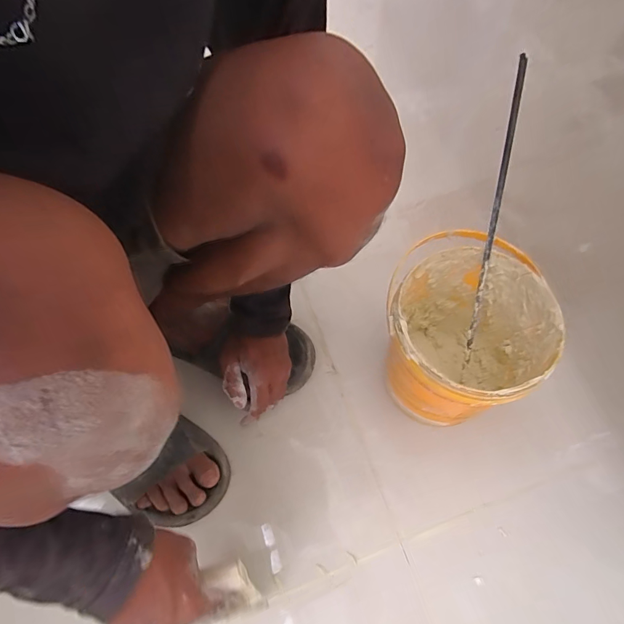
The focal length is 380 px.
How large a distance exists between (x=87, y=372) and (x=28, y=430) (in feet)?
0.073

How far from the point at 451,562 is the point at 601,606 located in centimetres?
18.9

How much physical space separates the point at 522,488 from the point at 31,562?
0.528m

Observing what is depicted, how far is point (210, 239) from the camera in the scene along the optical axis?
0.962ft

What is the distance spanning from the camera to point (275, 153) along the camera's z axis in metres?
0.215

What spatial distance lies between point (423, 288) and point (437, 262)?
0.049 meters

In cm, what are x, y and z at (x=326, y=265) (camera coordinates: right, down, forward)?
(1.5, -3.4, 30.7)

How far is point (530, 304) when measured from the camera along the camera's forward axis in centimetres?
44.0

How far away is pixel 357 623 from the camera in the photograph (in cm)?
39.6

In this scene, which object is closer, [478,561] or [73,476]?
[73,476]

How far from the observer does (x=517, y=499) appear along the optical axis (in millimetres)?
460

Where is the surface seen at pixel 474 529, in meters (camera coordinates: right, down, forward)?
(0.217, 0.288, 0.449)

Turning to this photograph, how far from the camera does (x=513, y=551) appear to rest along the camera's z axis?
428 mm

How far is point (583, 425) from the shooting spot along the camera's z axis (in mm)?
485

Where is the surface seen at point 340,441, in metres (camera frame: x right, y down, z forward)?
(0.045, 0.187, 0.518)

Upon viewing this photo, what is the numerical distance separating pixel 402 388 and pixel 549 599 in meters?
0.318

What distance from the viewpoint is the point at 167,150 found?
0.244m

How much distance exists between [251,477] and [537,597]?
0.391m

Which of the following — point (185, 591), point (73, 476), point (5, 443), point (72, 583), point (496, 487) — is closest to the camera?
point (5, 443)

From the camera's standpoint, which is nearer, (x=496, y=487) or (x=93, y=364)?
(x=93, y=364)

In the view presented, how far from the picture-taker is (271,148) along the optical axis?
21.5cm

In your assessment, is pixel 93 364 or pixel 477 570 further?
pixel 477 570

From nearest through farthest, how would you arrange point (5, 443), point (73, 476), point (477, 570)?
point (5, 443) < point (73, 476) < point (477, 570)
